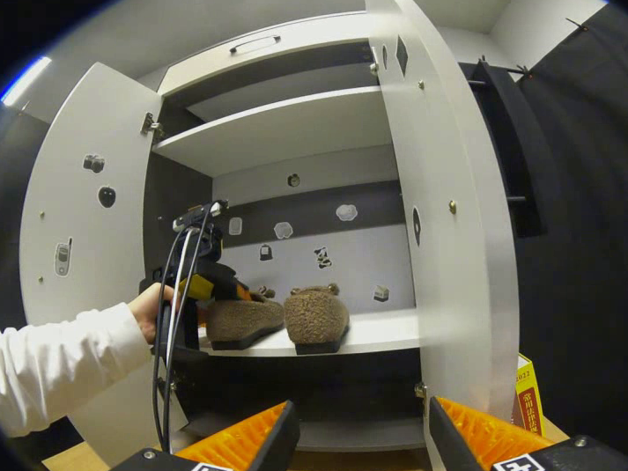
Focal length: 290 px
The shoe cabinet @ [285, 132] lies at roughly 23.0 inches from the camera.
The spot at pixel [317, 230] lies at roughly 27.6 inches from the camera.
The spot at pixel [383, 315] lies at roughly 21.3 inches from the camera.
